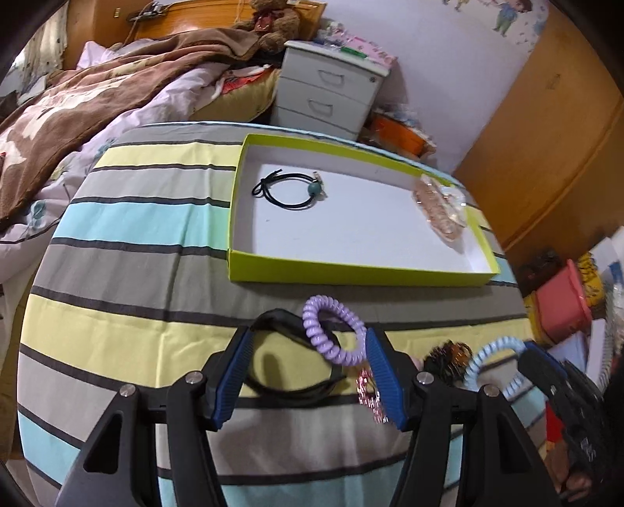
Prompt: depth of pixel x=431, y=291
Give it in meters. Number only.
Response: 0.208

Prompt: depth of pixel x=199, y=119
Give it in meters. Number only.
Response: 0.549

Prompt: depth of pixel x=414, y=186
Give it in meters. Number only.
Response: 0.282

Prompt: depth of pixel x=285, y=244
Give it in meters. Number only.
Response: 0.187

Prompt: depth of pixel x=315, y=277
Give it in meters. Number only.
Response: 0.165

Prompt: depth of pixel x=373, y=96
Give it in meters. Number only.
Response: 0.712

